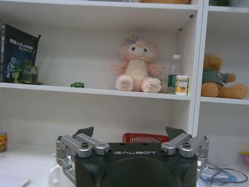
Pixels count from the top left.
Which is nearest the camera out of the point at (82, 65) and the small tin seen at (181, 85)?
small tin seen at (181, 85)

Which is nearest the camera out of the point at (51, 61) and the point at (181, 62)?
point at (181, 62)

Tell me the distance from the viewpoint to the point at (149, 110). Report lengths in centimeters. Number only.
84.0

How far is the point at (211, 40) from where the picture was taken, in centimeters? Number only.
80.6

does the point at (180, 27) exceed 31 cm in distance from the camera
Yes.

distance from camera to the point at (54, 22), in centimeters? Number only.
78.0

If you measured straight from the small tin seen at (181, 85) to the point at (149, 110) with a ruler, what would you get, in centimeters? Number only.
26.7

